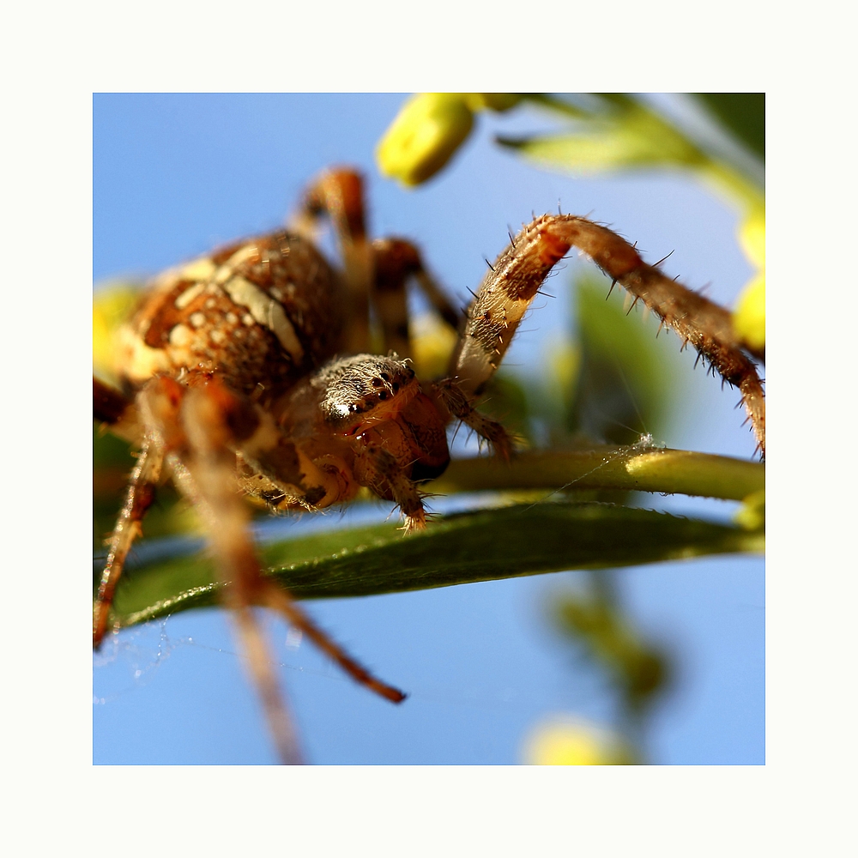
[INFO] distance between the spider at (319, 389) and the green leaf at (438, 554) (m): 0.009
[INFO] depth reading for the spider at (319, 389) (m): 0.047
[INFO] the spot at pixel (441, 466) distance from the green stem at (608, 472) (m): 0.006
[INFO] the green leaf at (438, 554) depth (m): 0.040
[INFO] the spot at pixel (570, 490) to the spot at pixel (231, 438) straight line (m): 0.011
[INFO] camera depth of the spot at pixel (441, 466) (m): 0.046
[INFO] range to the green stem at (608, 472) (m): 0.043
